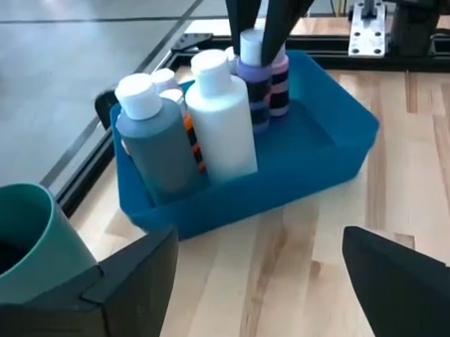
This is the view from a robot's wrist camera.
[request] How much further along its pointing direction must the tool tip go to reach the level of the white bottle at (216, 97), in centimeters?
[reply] 15.1 cm
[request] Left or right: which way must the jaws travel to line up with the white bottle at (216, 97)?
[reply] left
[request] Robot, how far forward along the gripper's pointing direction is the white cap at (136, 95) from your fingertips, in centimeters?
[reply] 12.9 cm
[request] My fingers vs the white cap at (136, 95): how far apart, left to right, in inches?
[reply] left: 3.0 in
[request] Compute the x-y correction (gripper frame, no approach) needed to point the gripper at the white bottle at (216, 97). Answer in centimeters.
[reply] left: 2.2 cm, up: 3.2 cm
